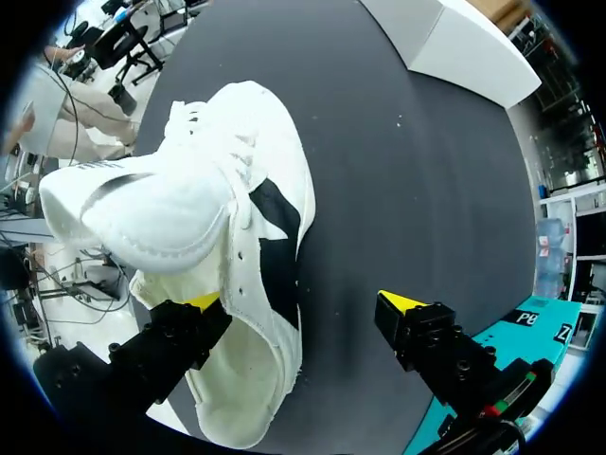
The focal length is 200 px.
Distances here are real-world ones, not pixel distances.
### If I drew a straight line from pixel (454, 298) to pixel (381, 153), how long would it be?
19.5 centimetres

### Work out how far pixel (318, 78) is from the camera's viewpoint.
20.1 centimetres

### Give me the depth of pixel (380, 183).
18.9 centimetres

